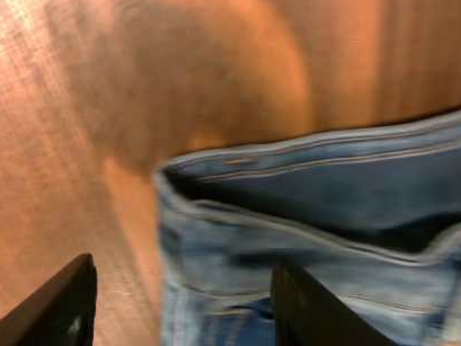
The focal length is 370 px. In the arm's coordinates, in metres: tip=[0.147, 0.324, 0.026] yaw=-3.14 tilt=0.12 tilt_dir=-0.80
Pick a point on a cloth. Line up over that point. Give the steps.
Cloth: at (400, 206)
Going straight down, the gripper lands at: (191, 215)
Offset right in the image ≈ 0.069 m
Offset up in the image ≈ 0.003 m
Image right, in the arm's axes = (cos(yaw), sin(yaw)) = (cos(-3.14), sin(-3.14)) = (-1.000, -0.002)
Image up, in the arm's axes = (-sin(yaw), cos(yaw)) = (0.002, -1.000)
Move = offset right * image right + offset up * image up = 0.069 * (-1.000, -0.002) + 0.003 * (0.002, -1.000) = (-0.069, -0.003) m
Target = tip + move = (0.147, 0.324) + (-0.069, -0.003) = (0.078, 0.321) m
Distance to move = sqrt((-0.069)^2 + (-0.003)^2) = 0.069 m
Lined up already (within 0.02 m)? 0.069 >= 0.02, so no
